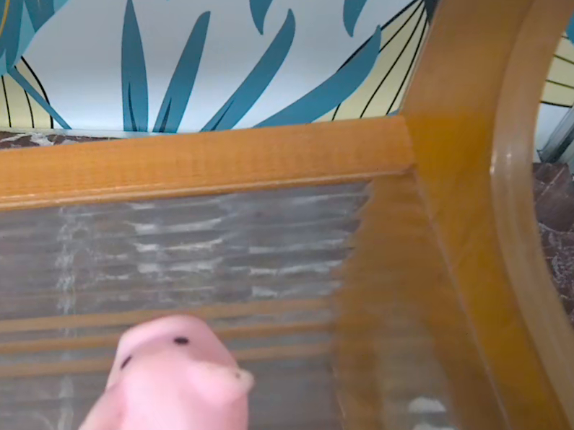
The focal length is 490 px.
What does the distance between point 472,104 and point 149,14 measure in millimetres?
273

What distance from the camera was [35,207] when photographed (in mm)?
153

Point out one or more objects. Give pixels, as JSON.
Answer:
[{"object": "smooth pink piglet", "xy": [177, 407]}]

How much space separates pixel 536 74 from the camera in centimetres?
13.4

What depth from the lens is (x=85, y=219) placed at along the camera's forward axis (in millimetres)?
154

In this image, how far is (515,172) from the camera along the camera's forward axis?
13.9 cm

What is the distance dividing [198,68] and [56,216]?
0.826 ft

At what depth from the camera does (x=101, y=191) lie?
159 mm

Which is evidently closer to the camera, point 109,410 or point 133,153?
point 109,410

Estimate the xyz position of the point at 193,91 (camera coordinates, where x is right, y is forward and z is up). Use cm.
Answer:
(-7.9, 39.5, 9.3)

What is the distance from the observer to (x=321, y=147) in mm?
177

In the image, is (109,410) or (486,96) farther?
(486,96)

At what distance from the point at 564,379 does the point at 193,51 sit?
1.053ft

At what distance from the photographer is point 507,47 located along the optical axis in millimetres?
132

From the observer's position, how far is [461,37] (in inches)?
5.90

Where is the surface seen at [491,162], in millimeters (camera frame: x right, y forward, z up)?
(50, 139, 12)

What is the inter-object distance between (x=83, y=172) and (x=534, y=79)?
0.434ft

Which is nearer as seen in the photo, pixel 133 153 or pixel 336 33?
pixel 133 153
